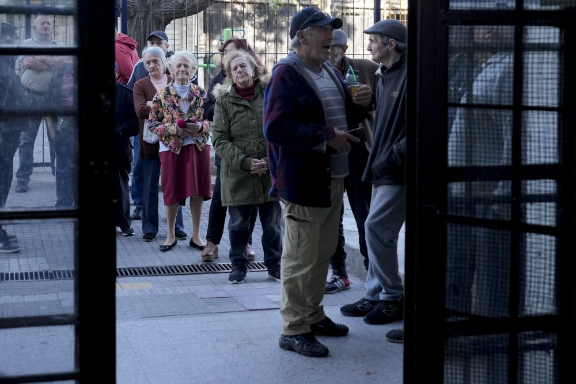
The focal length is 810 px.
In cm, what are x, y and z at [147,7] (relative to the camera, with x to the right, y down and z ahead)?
(-207, -273, 1190)

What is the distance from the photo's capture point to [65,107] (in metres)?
2.73

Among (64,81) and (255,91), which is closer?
(64,81)

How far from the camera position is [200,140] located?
767cm

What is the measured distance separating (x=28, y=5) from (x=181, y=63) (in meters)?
4.99

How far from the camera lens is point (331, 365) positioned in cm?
445

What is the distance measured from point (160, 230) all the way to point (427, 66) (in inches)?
240

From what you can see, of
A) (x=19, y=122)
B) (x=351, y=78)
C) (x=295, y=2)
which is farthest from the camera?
(x=295, y=2)

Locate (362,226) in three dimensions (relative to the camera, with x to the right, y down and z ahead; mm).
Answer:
(569, 266, 6156)

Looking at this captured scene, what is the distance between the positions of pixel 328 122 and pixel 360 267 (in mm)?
2332

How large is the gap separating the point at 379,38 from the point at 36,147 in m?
2.83

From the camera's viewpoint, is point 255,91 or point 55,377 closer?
point 55,377

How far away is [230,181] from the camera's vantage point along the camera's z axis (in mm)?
6473

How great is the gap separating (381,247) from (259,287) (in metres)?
1.64

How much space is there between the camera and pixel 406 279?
318 cm

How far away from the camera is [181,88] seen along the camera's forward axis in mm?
7598

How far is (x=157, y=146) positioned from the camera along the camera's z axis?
804 centimetres

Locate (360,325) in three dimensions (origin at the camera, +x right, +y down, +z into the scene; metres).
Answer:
(0.47, 0.85, 5.17)

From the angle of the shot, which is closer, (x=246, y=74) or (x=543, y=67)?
(x=543, y=67)

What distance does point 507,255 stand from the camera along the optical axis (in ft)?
9.94

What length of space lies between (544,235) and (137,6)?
10.0 m

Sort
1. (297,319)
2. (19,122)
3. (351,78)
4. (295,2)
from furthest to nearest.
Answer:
(295,2) > (351,78) > (297,319) > (19,122)

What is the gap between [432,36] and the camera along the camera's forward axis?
2984 mm
